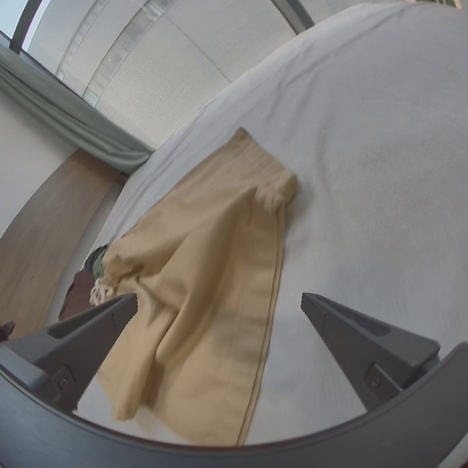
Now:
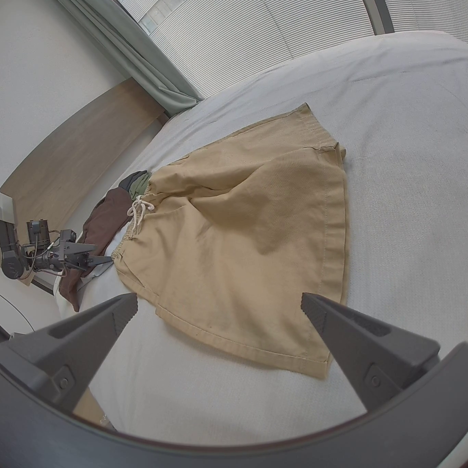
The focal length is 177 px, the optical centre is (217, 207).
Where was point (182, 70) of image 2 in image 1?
[128, 128]
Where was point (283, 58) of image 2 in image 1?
[219, 89]
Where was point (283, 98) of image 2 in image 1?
[220, 129]
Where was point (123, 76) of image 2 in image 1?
[72, 147]
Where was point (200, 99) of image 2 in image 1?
[152, 151]
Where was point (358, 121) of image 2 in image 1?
[303, 127]
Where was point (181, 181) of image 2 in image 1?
[123, 262]
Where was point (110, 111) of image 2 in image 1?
[66, 186]
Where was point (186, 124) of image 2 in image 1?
[140, 182]
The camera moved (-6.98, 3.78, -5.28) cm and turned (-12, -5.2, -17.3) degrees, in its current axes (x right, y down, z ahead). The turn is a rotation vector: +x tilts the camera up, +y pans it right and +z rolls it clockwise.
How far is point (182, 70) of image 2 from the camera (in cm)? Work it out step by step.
Same point in image 1: (128, 128)
Lens distortion: too large to triangulate
Depth: about 111.0 cm
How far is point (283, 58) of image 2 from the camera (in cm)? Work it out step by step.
Same point in image 1: (219, 89)
Lens distortion: too large to triangulate
Depth: about 86.7 cm
